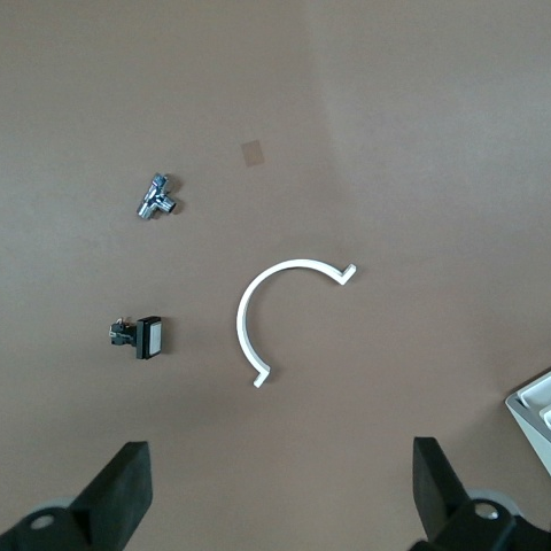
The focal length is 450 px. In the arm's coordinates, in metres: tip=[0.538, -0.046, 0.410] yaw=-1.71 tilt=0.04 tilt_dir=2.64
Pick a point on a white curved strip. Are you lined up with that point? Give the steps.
White curved strip: pixel (312, 264)
Going straight down, the gripper lands at: (309, 289)
Offset right in the image: about 0.006 m
Offset up in the image: about 0.032 m
Image right, in the arm's axes = (cos(yaw), sin(yaw)) = (cos(-1.71), sin(-1.71)) = (-0.139, -0.990)
Image up, in the arm's axes = (-sin(yaw), cos(yaw)) = (0.990, -0.139)
Move = offset right * image right + offset up * image up = 0.006 * (-0.139, -0.990) + 0.032 * (0.990, -0.139) = (0.031, -0.010) m
Target = tip + move = (0.538, -0.046) + (0.031, -0.010) = (0.569, -0.056) m
Distance to move = sqrt(0.031^2 + (-0.010)^2) = 0.033 m
Lined up (within 0.02 m)? 0.033 >= 0.02, so no
